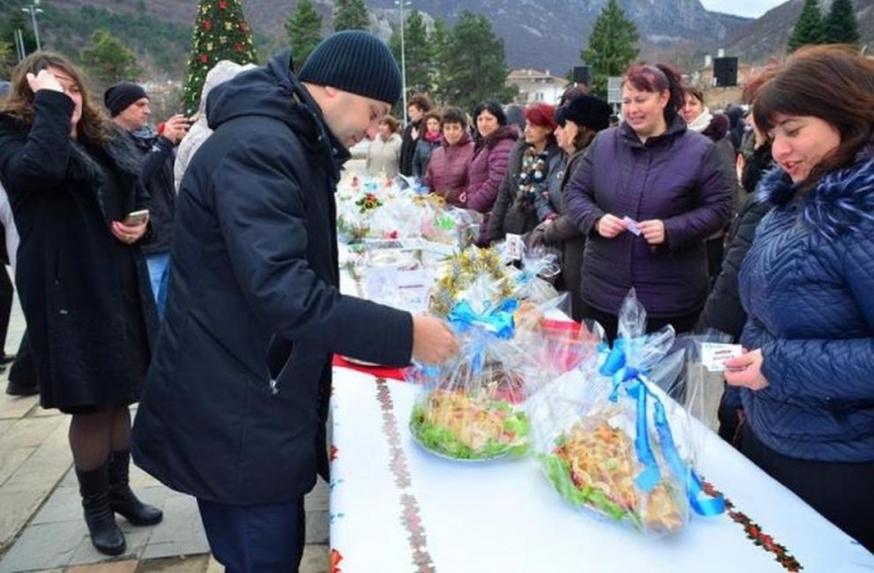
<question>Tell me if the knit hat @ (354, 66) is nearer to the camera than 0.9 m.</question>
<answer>no</answer>
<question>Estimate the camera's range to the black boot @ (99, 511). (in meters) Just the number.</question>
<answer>3.18</answer>
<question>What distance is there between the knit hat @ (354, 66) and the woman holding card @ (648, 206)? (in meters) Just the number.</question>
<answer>1.47</answer>
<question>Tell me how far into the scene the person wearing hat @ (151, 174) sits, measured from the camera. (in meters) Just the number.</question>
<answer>4.20</answer>
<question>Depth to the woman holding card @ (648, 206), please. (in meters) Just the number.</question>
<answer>3.33</answer>
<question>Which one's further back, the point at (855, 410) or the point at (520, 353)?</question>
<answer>point at (520, 353)</answer>
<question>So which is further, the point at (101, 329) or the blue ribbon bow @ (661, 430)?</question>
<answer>point at (101, 329)</answer>
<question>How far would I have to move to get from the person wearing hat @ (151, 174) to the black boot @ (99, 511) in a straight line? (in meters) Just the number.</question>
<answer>1.58</answer>
